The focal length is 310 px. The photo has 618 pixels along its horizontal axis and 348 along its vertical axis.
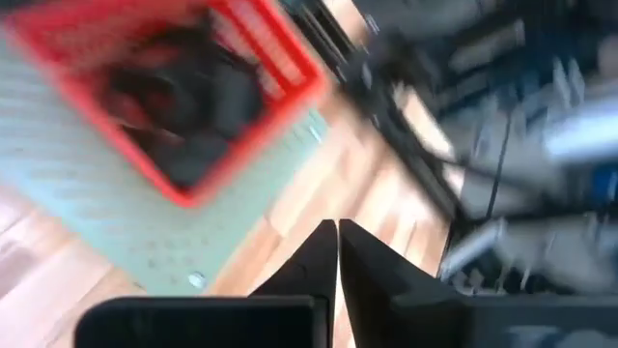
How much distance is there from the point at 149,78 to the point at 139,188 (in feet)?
0.230

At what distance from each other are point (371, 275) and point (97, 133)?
200mm

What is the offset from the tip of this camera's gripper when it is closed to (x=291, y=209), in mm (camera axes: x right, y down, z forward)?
(-38, 27, 333)

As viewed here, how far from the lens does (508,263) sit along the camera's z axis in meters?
0.777

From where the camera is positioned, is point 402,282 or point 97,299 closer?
point 402,282

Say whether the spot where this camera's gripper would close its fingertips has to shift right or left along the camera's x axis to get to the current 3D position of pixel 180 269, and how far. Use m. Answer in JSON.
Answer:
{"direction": "left", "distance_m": 0.098}

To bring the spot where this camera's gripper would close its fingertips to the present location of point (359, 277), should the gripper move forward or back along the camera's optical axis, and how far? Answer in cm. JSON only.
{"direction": "back", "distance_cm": 3.2}

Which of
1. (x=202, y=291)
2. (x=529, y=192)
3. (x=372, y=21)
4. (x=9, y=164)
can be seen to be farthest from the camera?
(x=372, y=21)

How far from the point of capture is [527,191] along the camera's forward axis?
0.572 m

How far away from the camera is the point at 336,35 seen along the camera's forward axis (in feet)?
1.864

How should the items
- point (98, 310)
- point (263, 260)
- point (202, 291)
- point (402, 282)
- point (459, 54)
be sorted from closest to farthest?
point (98, 310), point (402, 282), point (202, 291), point (263, 260), point (459, 54)

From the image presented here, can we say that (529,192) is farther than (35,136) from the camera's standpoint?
Yes

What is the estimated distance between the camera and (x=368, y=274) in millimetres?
70

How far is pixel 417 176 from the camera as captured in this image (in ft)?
2.123

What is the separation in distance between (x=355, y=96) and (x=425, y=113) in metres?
0.242

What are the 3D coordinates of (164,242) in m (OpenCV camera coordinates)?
(-0.097, 0.043, 0.205)

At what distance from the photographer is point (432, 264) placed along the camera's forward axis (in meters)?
0.628

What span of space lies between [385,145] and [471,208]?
0.828 ft

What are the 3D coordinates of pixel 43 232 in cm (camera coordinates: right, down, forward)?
(-23.5, 4.9, 27.2)

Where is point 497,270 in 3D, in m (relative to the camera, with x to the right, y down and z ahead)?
(0.450, 0.225, 0.748)

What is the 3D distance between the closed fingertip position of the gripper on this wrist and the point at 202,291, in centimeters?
14.7

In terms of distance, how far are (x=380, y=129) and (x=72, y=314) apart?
527mm

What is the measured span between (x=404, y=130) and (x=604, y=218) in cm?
35.1

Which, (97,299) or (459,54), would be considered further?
(459,54)

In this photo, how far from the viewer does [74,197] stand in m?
0.181

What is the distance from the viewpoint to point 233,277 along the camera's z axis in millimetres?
369

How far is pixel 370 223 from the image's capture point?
1.767ft
